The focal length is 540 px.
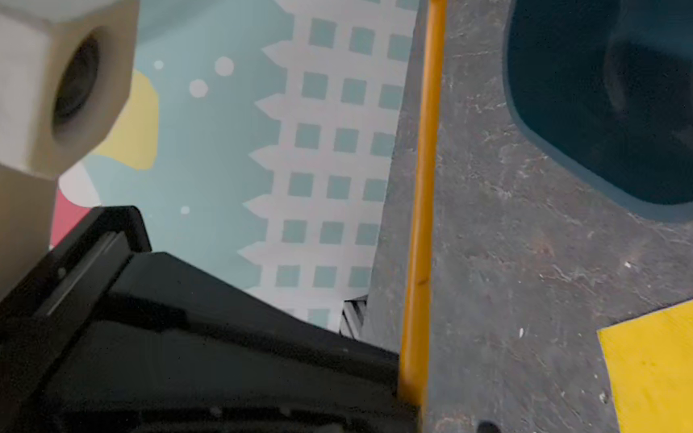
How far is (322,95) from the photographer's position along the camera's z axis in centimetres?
67.0

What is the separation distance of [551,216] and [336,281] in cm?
46.4

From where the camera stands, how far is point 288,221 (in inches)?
28.36

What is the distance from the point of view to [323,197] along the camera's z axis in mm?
719

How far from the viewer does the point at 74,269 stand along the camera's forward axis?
0.529ft

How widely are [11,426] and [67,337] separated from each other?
2.0 centimetres

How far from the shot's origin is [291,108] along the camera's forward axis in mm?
668

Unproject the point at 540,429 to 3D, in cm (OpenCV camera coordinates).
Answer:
(12.2, 12.2, 33.9)

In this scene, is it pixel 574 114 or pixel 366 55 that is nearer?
pixel 574 114

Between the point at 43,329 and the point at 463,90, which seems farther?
the point at 463,90

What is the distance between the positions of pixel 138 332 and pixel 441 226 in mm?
381

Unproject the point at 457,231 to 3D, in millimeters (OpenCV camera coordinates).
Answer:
(96, 10, 458)

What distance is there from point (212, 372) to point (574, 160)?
161 mm

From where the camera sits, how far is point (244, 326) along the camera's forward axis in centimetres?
14.1

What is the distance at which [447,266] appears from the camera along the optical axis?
0.476 meters

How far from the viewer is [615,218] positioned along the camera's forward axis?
279 millimetres

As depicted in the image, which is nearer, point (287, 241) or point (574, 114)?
point (574, 114)

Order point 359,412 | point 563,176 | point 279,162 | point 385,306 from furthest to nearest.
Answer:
point 279,162 > point 385,306 > point 563,176 > point 359,412

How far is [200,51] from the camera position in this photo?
0.623 meters

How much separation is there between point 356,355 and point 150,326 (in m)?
0.052

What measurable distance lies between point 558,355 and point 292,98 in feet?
1.460

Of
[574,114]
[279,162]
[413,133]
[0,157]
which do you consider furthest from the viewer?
[279,162]

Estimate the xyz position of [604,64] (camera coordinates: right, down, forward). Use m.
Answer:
(0.140, -0.078, 0.273)
